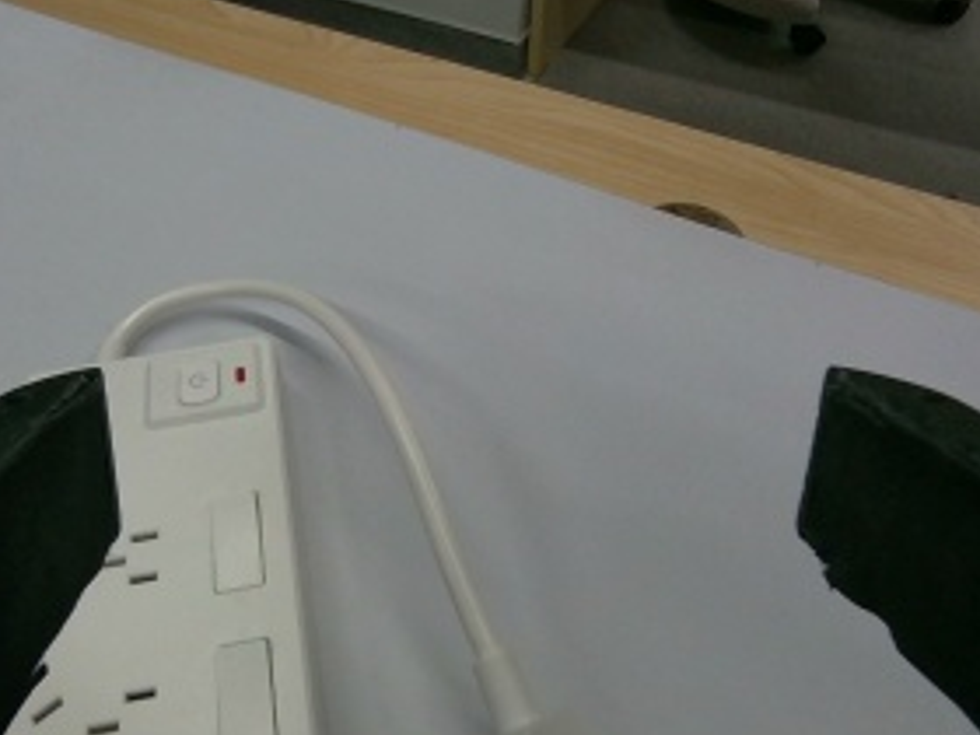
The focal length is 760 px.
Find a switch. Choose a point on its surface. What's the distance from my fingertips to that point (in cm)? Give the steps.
Where the fingertips would meet: pixel (451, 390), depth ≈ 11.2 cm
Switch: pixel (236, 512), depth ≈ 22.1 cm
Ahead = object depth - fingertip depth = 22.1 - 11.2 = 10.9 cm
Right of the fingertips ≈ -5.4 cm
Down from the fingertips ≈ 4.2 cm
Straight-line distance = √(ahead² + right² + down²) = √(10.9² + (-5.4)² + 4.2²) = 12.9 cm
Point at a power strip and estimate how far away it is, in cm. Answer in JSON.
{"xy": [176, 680], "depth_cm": 19.1}
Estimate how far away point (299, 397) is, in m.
0.279
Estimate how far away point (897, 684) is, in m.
0.205
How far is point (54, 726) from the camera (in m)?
0.186
